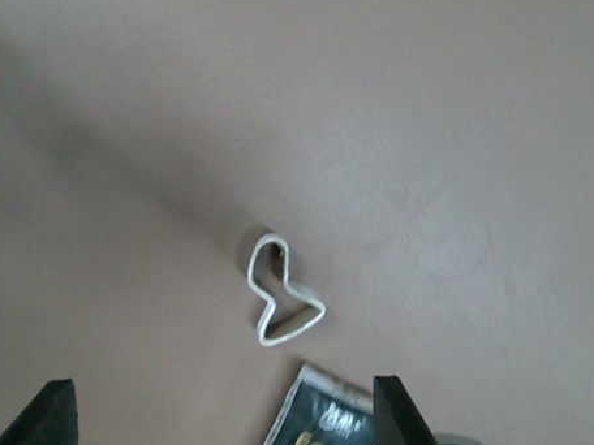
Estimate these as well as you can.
* **the black packet at x=315, y=444 from fingertips, gripper axes:** 4.3 cm right, 8.4 cm down, 10.0 cm forward
